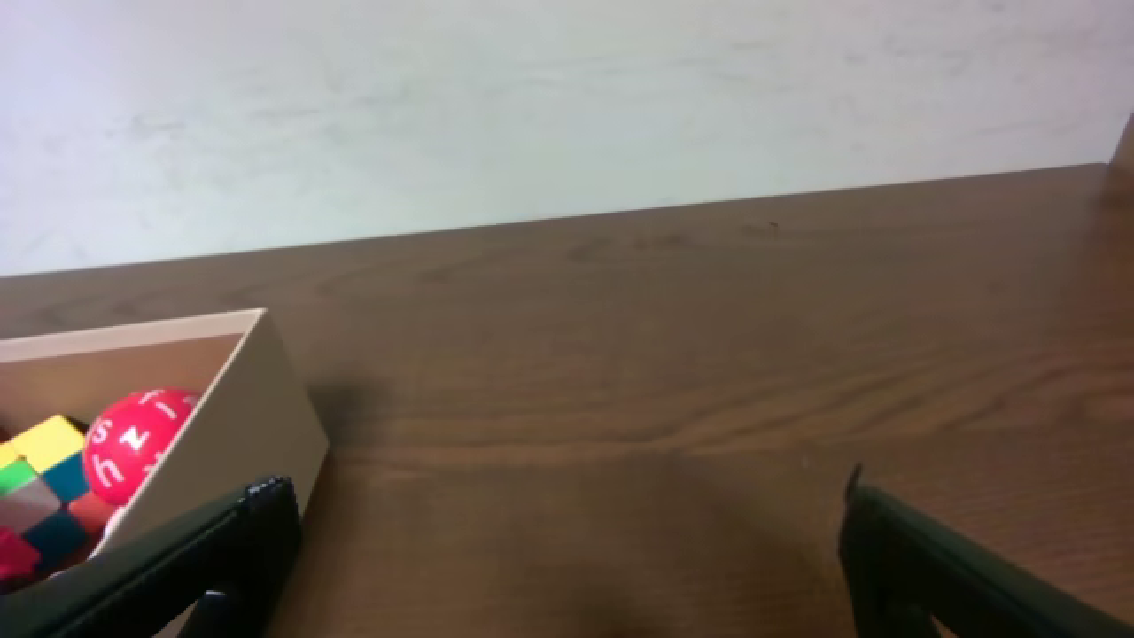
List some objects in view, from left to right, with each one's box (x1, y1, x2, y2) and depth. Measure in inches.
cardboard box: [0, 310, 328, 555], 11.0 in
red ball: [83, 388, 200, 505], 10.9 in

